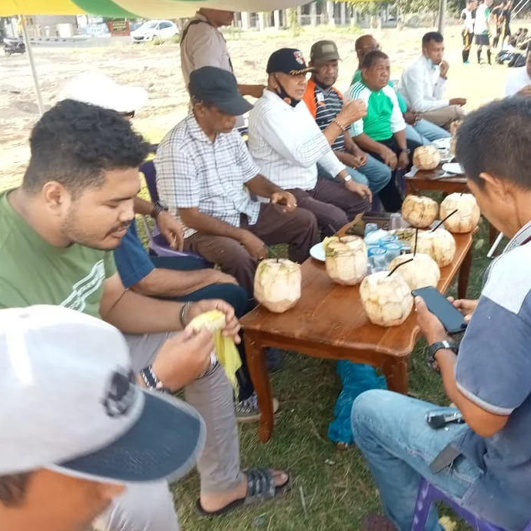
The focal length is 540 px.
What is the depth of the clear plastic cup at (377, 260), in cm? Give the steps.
Opposite edges: (377, 247), (377, 272)
Real span ≈ 12.2 cm
Apparent span = 272 − 247 = 25 px
Depth = focal length × real span ÷ apparent span = 540 × 12.2 ÷ 25 = 263.5 cm
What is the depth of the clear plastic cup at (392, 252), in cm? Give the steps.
Opposite edges: (387, 243), (387, 267)
Real span ≈ 12.1 cm
Apparent span = 267 − 243 = 24 px
Depth = focal length × real span ÷ apparent span = 540 × 12.1 ÷ 24 = 272.2 cm
